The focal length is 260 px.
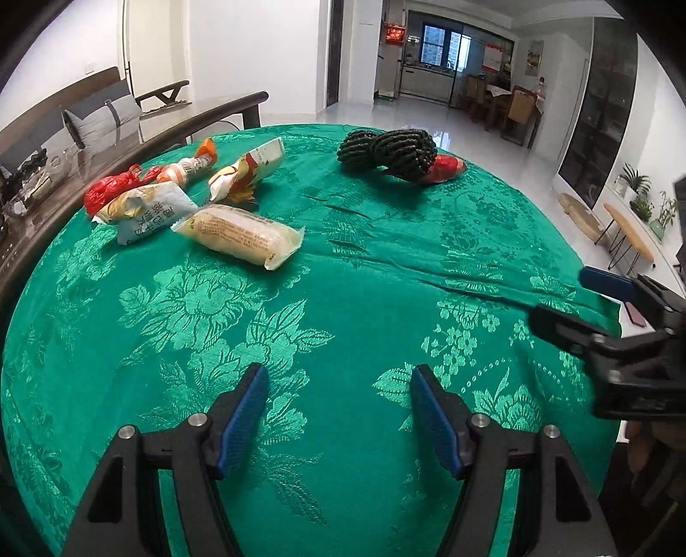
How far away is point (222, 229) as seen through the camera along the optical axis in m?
0.155

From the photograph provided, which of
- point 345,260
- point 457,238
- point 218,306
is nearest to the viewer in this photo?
point 218,306

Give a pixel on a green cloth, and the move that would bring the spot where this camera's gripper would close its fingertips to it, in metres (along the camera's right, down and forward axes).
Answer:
(343, 300), offset (0.003, -0.032, 0.020)

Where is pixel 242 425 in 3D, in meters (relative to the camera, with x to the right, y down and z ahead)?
(-0.034, 0.046, 0.081)

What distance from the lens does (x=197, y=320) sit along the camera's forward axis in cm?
13.7

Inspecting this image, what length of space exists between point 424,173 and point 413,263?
90mm

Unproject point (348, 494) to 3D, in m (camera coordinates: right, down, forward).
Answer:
(0.004, 0.083, 0.087)

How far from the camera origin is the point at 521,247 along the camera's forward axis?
0.196 m

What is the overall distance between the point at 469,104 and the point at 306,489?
16.550ft

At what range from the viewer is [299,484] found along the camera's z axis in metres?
0.089

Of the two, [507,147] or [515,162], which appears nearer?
[515,162]

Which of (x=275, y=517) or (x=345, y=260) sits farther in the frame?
(x=345, y=260)

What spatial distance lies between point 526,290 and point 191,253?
245 millimetres

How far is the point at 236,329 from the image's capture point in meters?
0.136

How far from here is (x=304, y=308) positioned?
5.76 inches

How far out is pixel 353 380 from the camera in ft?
0.397

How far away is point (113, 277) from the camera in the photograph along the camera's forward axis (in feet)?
0.513

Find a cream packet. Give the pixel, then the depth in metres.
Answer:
(242, 236), 0.150 metres

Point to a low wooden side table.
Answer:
[630, 236]

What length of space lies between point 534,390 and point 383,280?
4.54 inches
